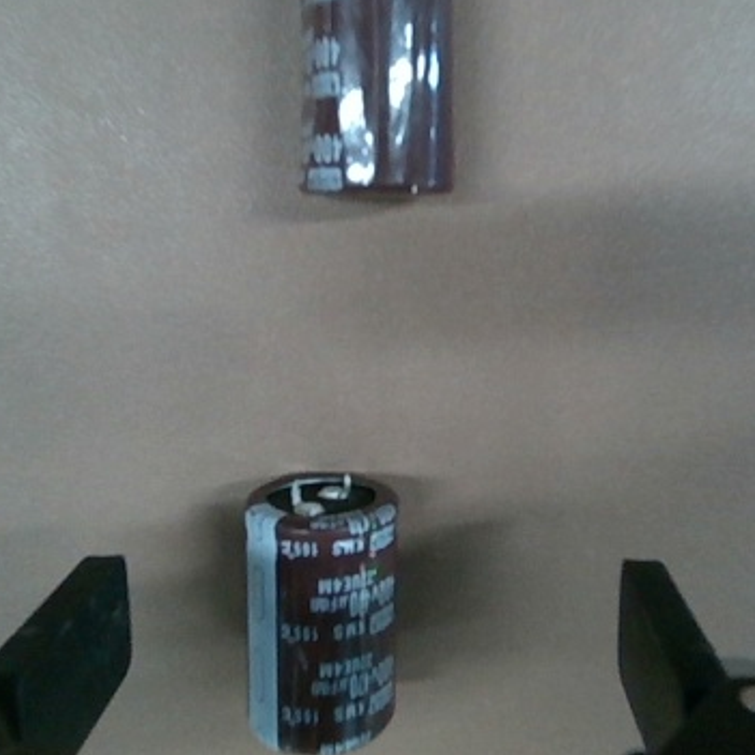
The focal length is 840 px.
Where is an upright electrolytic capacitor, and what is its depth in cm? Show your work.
Pixel: (323, 616)
Opposite edges: (248, 614), (394, 614)
Size in the image = 394 - 248 = 146 px
Real size ≈ 2.8 cm
Distance = focal length * real size / size in the image = 840 * 2.8 / 146 = 16.1 cm
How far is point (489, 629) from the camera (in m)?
0.185
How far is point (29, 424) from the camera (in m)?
0.174
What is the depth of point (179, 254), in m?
0.172
